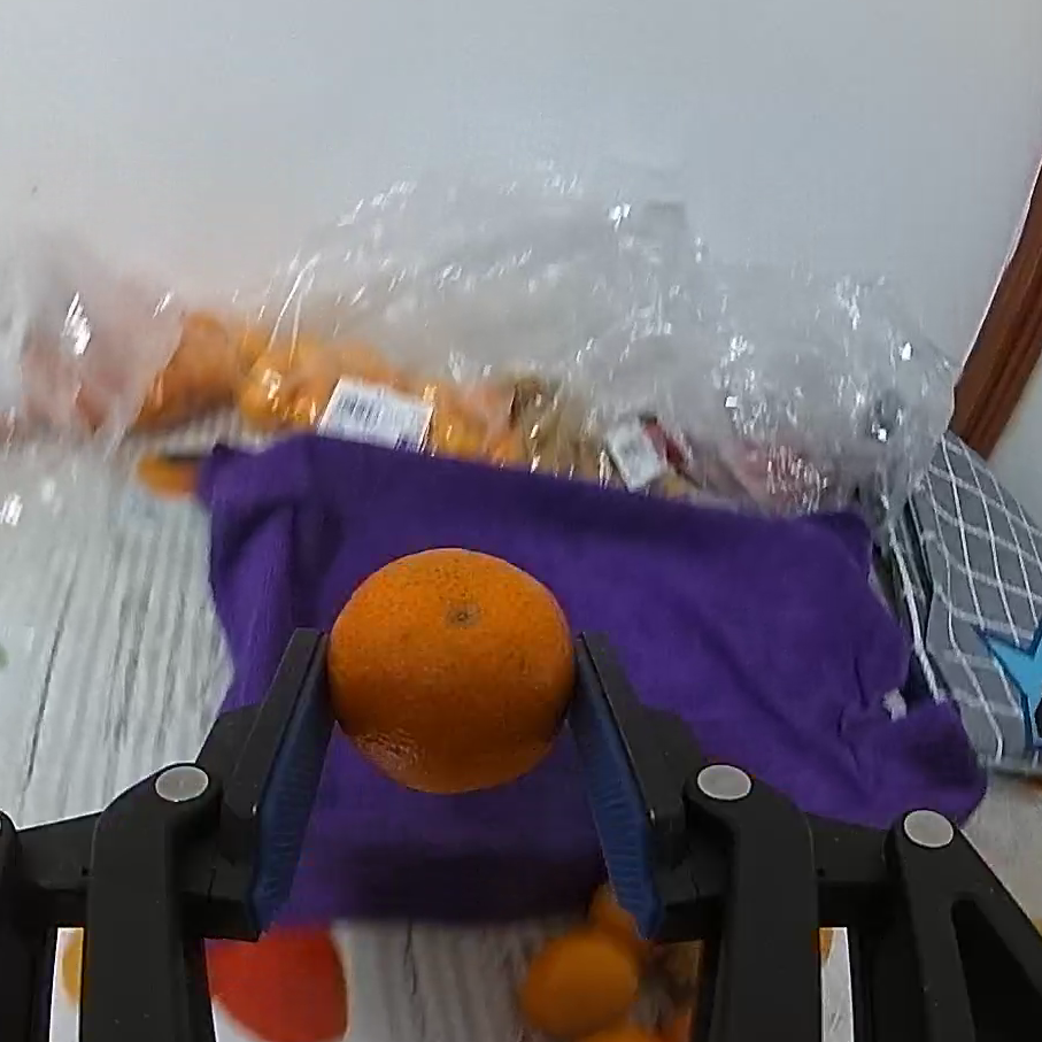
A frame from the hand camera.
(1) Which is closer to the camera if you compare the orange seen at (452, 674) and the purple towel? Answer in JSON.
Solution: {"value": "orange"}
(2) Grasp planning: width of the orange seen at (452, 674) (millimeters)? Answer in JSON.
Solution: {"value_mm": 39}
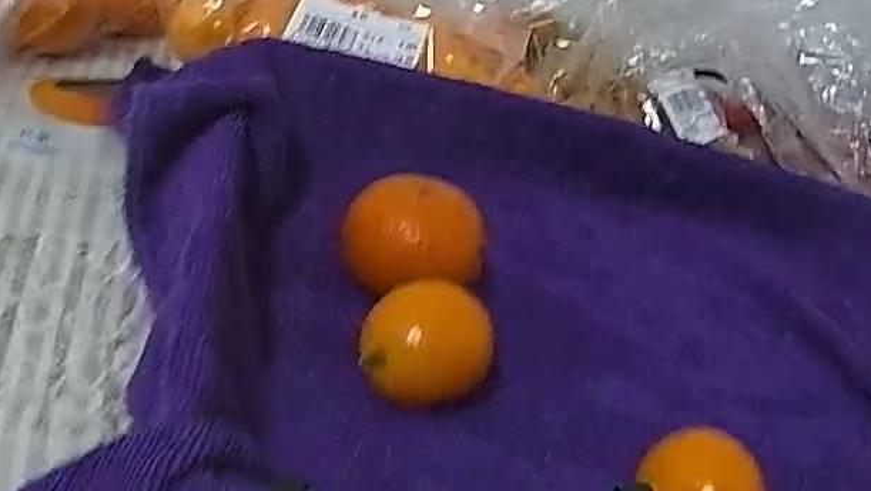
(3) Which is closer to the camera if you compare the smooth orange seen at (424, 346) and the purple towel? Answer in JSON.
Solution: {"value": "smooth orange"}
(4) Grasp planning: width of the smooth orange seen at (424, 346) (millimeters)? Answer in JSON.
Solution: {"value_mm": 33}
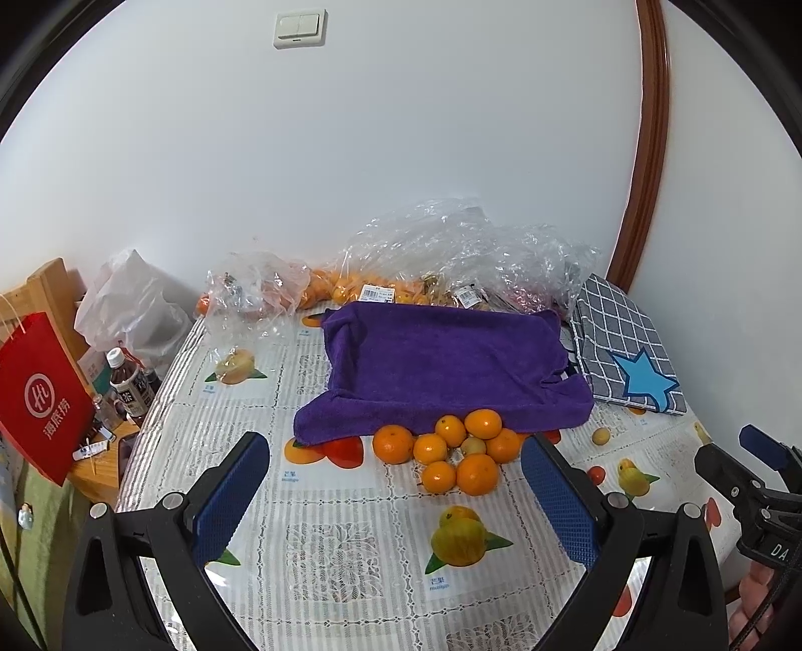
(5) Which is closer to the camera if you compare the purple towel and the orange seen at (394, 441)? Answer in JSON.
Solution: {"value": "orange"}
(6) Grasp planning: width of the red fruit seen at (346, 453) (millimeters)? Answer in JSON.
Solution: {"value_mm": 38}
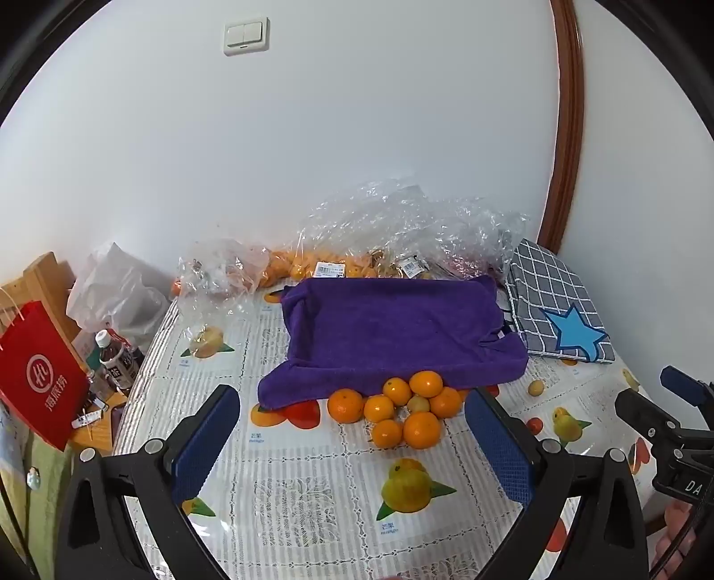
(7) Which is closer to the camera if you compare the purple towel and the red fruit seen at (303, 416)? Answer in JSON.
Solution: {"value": "red fruit"}
